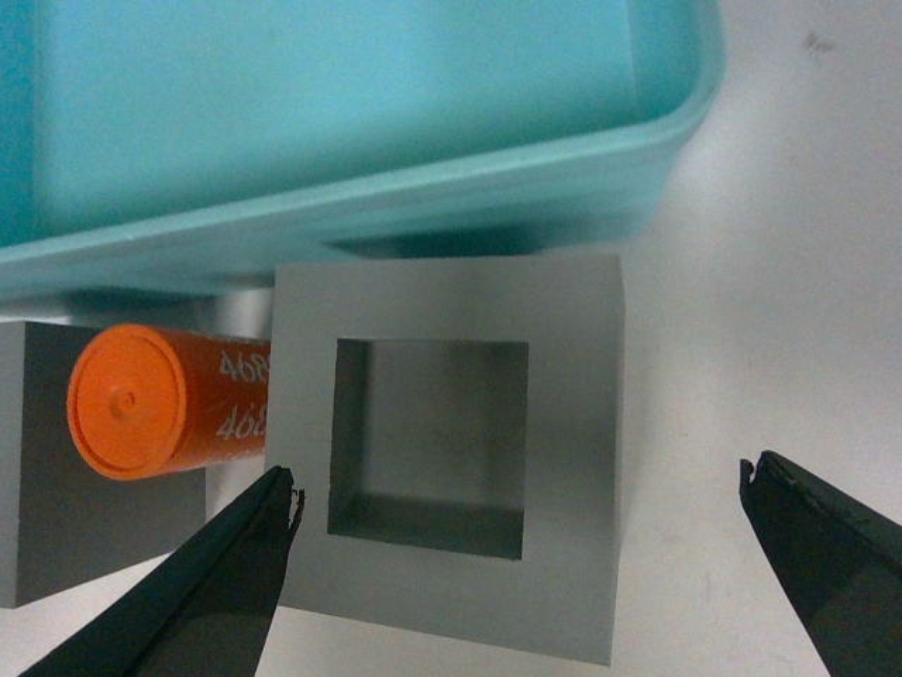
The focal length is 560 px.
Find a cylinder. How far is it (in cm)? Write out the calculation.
Location: (143, 402)
Opposite edges: (164, 475), (169, 331)
Span in the image = sqrt((169 - 164)**2 + (475 - 331)**2) = 144 px
True span ~ 4.3 cm
Distance from the camera = focal length * true span / span in the image = 560 * 4.3 / 144 = 16.7 cm
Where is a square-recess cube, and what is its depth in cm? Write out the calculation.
Location: (578, 367)
Opposite edges: (438, 635), (447, 262)
Span in the image = sqrt((447 - 438)**2 + (635 - 262)**2) = 373 px
True span ~ 8.9 cm
Distance from the camera = focal length * true span / span in the image = 560 * 8.9 / 373 = 13.4 cm
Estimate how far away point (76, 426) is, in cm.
16.7
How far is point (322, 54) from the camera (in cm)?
24.3
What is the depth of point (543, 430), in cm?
12.8
